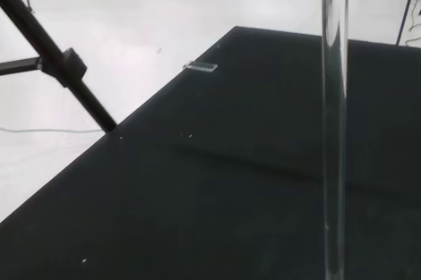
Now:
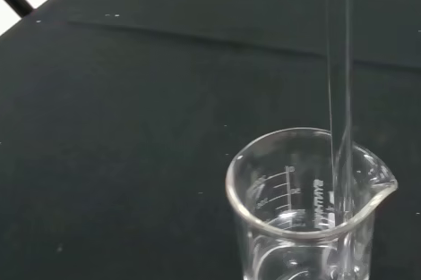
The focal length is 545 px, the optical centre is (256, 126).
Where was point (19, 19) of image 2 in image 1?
[103, 134]
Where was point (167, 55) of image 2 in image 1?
[233, 181]
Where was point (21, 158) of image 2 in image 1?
[103, 278]
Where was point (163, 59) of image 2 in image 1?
[230, 185]
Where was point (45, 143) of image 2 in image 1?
[124, 264]
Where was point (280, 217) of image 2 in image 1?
out of view
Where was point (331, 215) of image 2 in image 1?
out of view
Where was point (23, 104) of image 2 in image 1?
[106, 222]
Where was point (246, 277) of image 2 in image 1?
out of view
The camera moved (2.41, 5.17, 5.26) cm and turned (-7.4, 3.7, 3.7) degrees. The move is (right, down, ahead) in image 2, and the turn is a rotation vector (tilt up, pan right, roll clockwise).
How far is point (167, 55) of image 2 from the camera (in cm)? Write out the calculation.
In image 1: (233, 181)
Lens distortion: small
With the camera's turn undone = (233, 181) rotated by (7.4, -3.7, -3.7) degrees = (199, 113)
Shift in y = 113 - 55 = 58 px
Pixels from centre = 113 - 126 = -13 px
Depth = (focal length · move down - pixels from centre · move ahead) / shift = (545 · 5.17 - (-13) · 5.26) / 58 = (2817.65 - (-68.38)) / 58 = 2886.03 / 58 = 49.8 cm
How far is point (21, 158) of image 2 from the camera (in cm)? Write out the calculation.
In image 1: (103, 278)
Lens distortion: small
With the camera's turn undone = (103, 278) rotated by (7.4, -3.7, -3.7) degrees = (77, 217)
Shift in y = 217 - 158 = 59 px
Pixels from centre = 217 - 126 = 91 px
Depth = (focal length · move down - pixels from centre · move ahead) / shift = (545 · 5.17 - 91 · 5.26) / 59 = (2817.65 - 478.66) / 59 = 2338.99 / 59 = 39.6 cm
